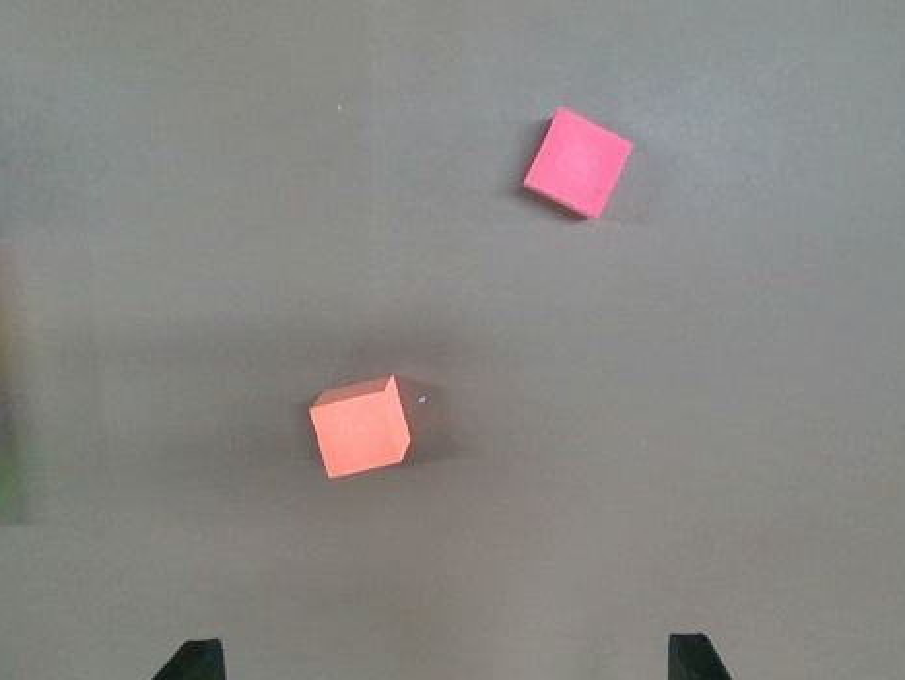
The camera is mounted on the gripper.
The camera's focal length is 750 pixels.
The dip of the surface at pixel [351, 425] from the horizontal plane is 0 degrees.
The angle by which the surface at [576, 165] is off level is 1 degree.
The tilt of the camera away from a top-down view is 10 degrees.
